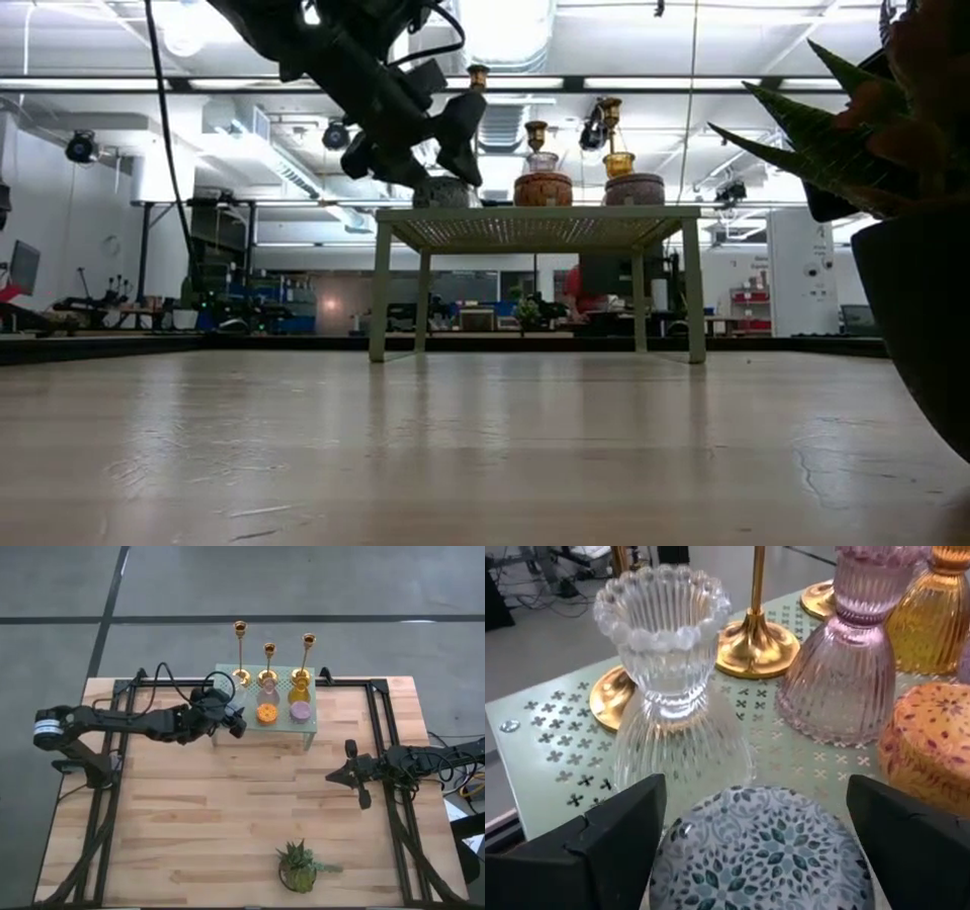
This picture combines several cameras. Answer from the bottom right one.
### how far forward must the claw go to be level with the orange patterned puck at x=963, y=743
1.9cm

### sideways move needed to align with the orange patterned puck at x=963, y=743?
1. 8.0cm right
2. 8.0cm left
1

